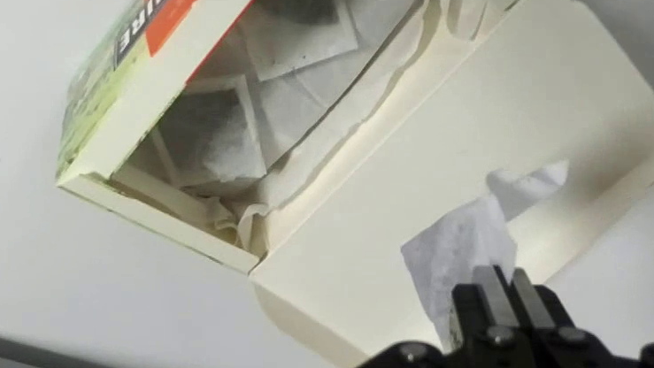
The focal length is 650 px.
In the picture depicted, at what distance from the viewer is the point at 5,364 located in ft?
1.781

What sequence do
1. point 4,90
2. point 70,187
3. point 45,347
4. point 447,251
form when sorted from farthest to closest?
1. point 45,347
2. point 4,90
3. point 70,187
4. point 447,251

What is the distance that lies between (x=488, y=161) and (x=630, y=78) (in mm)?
96

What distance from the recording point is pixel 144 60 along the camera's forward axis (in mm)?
326

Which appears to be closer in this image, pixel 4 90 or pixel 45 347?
pixel 4 90

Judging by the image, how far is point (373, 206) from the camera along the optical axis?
1.341 feet

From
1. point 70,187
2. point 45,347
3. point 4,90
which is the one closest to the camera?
point 70,187

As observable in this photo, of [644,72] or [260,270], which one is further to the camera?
[644,72]

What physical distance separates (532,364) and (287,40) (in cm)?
33.7

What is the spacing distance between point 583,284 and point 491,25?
0.435 metres

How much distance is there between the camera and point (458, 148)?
0.393 meters

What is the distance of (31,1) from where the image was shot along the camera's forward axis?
0.410 meters

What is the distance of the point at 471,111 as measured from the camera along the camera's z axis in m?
0.382

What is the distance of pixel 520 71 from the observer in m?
0.370

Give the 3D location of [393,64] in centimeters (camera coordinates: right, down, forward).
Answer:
(4.3, -7.7, 42.3)

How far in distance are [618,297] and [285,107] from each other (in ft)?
1.521

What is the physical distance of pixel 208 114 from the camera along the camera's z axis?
0.431 m

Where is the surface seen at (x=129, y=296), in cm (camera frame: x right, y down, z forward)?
(-16.4, 9.6, 55.8)

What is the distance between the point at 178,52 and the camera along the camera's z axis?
32.1cm

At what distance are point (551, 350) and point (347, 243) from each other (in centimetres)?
29.8

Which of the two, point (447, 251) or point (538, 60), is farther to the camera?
point (538, 60)

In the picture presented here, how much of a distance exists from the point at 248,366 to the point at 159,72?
40.5 centimetres

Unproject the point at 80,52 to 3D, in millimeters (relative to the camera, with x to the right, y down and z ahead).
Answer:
(-153, -81, 434)
